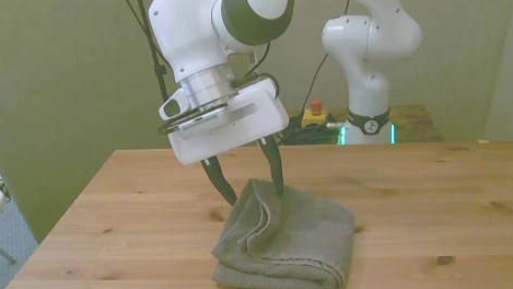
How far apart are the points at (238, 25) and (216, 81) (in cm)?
9.3
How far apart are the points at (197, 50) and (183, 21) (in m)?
0.044
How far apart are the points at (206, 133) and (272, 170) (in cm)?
12.2
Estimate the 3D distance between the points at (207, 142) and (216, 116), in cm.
4.6
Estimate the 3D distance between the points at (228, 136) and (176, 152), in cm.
9.8
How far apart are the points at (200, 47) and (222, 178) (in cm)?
21.3
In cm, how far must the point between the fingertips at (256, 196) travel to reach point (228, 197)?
4.8
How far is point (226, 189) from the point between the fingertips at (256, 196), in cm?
5.1
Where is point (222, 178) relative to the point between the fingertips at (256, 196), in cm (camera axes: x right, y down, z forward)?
-5.6, -2.9, -0.5
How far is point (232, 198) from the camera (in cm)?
73.4
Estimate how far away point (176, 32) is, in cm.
62.0
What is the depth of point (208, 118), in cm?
68.4
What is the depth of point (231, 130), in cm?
67.8
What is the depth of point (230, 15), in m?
0.590
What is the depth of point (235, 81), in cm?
66.5
